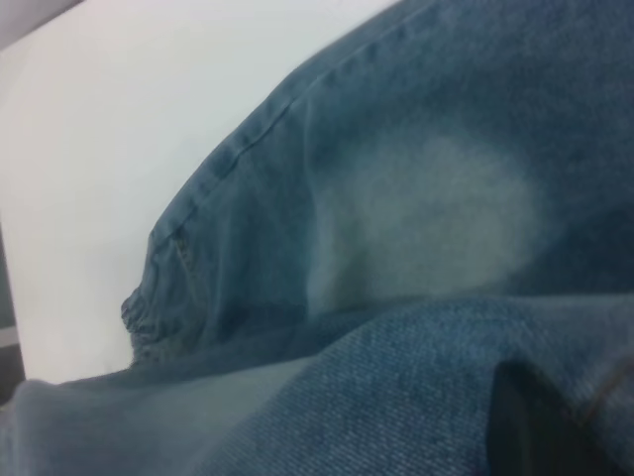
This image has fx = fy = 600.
> What distance separates the point at <41, 123> from the camera? Use a full sentence.
The camera sees the point at <41, 123> at a depth of 65.6 cm.
> please estimate depth for the point at <527, 397>
Use a full sentence.
Along the camera's viewing axis, the point at <527, 397> is 10.7 cm out.
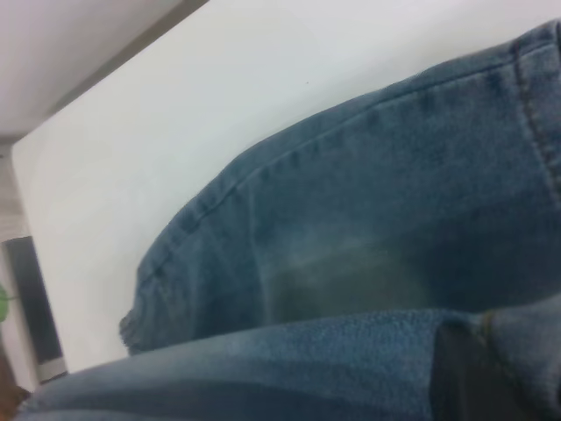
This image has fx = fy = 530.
> What distance separates the point at <46, 141> from the camera? Use a full sentence.
The camera sees the point at <46, 141> at a depth of 64.8 cm.
> please estimate depth for the point at <506, 395>
Use a full sentence.
Along the camera's viewing axis, the point at <506, 395> is 9.3 cm out.
